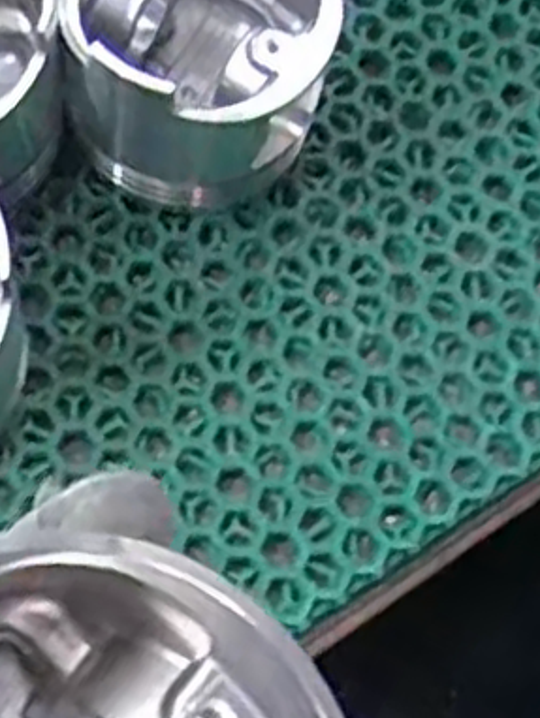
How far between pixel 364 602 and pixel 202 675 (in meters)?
0.165

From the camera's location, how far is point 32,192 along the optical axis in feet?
1.060

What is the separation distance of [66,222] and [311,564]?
0.381 feet

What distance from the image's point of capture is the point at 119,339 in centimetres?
31.3

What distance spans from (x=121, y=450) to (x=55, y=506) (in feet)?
0.432

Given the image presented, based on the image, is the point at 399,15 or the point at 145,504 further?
the point at 399,15

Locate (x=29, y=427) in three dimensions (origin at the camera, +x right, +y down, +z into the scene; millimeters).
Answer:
(-64, 18, 303)

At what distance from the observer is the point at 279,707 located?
14.0 cm

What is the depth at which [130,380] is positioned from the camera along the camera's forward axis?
1.015 ft

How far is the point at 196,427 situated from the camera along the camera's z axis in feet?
1.010

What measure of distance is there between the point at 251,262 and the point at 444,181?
6.2cm

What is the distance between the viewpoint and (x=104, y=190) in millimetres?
325

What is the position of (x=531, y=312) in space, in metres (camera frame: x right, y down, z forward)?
(0.072, -0.012, 0.329)

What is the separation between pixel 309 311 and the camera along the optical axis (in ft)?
1.056

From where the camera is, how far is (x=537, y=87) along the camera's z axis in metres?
0.354

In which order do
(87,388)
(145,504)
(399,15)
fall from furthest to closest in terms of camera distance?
(399,15) > (87,388) > (145,504)

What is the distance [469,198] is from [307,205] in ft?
0.152

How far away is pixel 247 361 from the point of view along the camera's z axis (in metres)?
0.315

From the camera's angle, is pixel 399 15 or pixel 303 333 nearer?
pixel 303 333

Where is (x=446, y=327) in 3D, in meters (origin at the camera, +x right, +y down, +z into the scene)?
(0.048, -0.008, 0.324)

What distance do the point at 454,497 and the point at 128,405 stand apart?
0.089 metres

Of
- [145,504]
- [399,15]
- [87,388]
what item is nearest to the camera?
[145,504]
